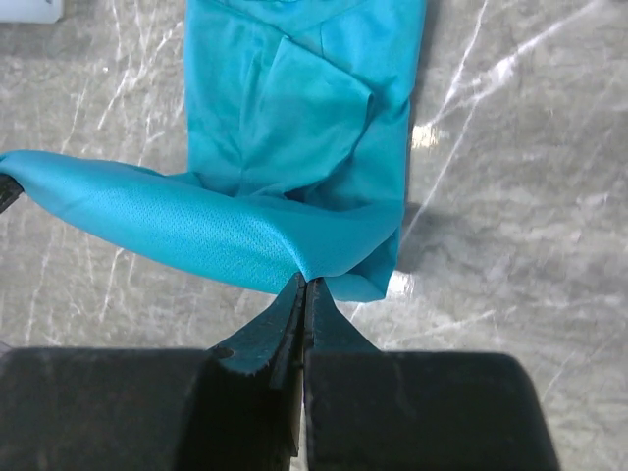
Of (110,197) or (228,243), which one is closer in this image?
(228,243)

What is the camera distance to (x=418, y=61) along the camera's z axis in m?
0.279

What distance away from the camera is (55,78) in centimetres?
47.0

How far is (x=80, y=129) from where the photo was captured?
462 mm

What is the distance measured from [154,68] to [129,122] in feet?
0.225

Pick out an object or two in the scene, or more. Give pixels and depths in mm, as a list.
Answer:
- shirt [294, 128]: 318 mm

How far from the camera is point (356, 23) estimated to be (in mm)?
285

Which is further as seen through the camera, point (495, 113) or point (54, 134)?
point (54, 134)

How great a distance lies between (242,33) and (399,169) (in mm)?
182

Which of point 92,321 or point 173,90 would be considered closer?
point 173,90

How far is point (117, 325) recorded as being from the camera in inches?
19.15

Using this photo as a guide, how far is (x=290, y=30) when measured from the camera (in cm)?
31.2

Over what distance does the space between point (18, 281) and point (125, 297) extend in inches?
9.83

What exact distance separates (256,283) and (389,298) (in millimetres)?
175

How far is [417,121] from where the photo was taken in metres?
0.286

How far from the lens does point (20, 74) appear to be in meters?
0.501

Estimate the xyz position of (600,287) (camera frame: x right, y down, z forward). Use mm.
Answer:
(182, 35, 249)

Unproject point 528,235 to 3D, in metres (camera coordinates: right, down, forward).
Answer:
(0.142, 0.002, 0.264)
